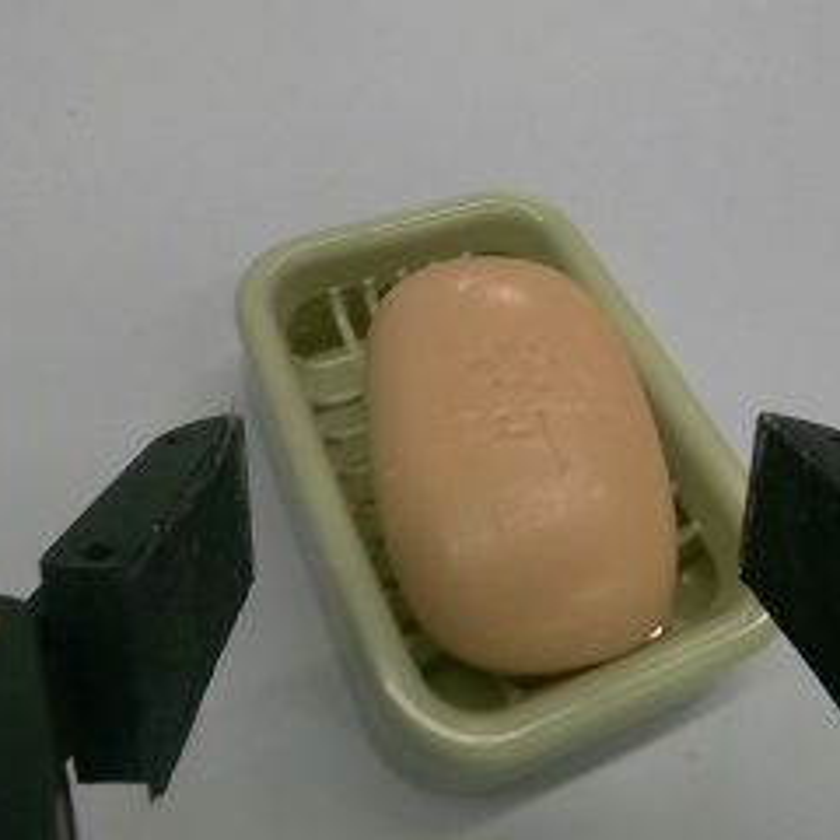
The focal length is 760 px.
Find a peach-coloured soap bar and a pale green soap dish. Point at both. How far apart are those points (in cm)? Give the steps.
Peach-coloured soap bar: pixel (516, 456), depth ≈ 13.9 cm
Pale green soap dish: pixel (470, 726), depth ≈ 12.4 cm
Offset in the image plane ≈ 4.5 cm
Depth offset = 13.9 − 12.4 = 1.5 cm
Distance = √(offset in the image plane² + depth offset²) = √(4.5² + 1.5²) = 4.7 cm
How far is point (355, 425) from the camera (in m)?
0.174
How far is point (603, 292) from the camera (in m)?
0.177
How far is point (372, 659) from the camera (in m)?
0.130
